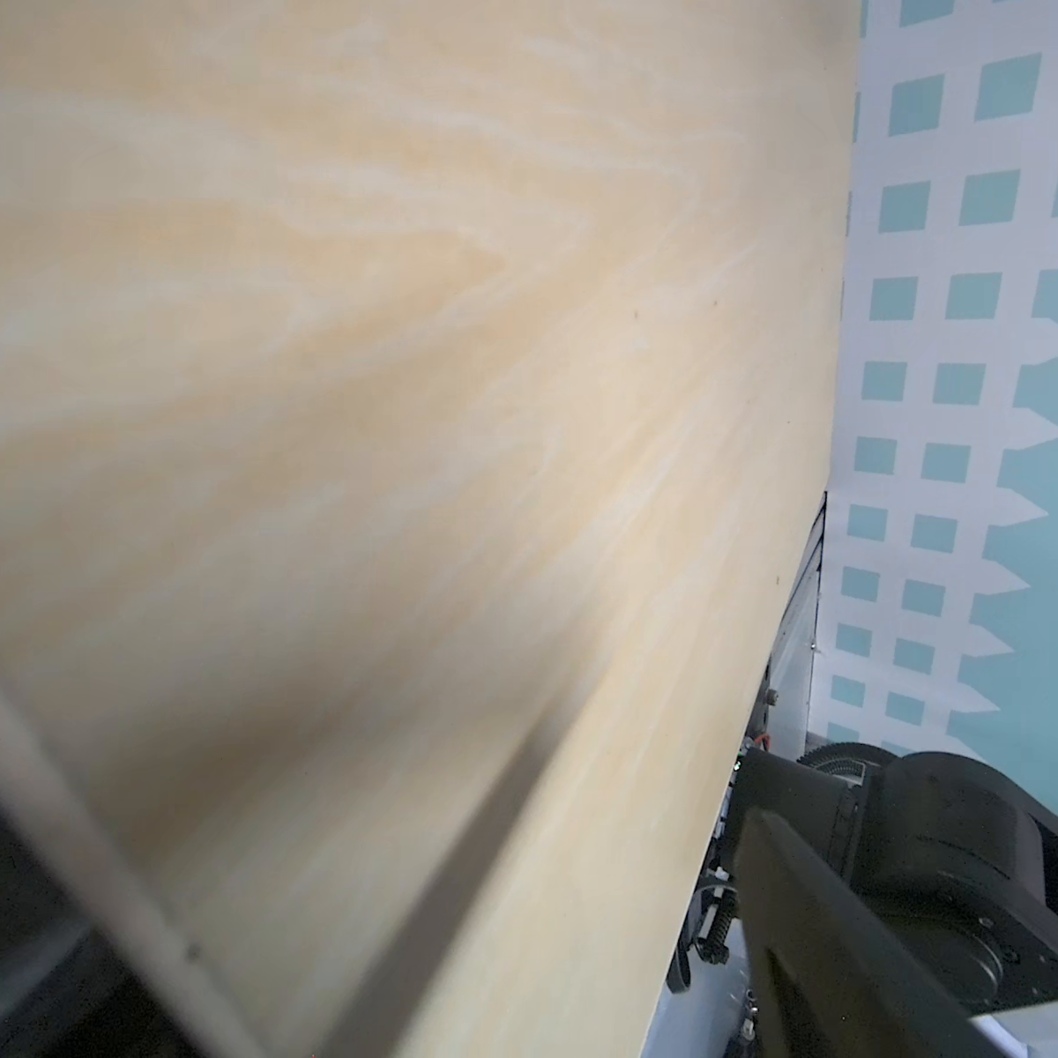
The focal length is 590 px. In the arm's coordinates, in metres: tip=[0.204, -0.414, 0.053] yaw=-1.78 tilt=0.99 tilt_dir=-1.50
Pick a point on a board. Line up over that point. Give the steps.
Board: at (306, 411)
Going straight down, the gripper lands at: (501, 835)
Offset right in the image ~ -0.031 m
Offset up in the image ~ 0.067 m
Image right, in the arm's axes = (cos(yaw), sin(yaw)) = (cos(-1.78), sin(-1.78)) = (-0.208, -0.978)
Image up, in the arm's axes = (-sin(yaw), cos(yaw)) = (0.978, -0.208)
Move = offset right * image right + offset up * image up = -0.031 * (-0.208, -0.978) + 0.067 * (0.978, -0.208) = (0.072, 0.016) m
Target = tip + move = (0.204, -0.414) + (0.072, 0.016) = (0.276, -0.398) m
Length of the move = sqrt(0.072**2 + 0.016**2) = 0.074 m
Lined up before moving (within 0.02 m)? 0.074 >= 0.02, so no
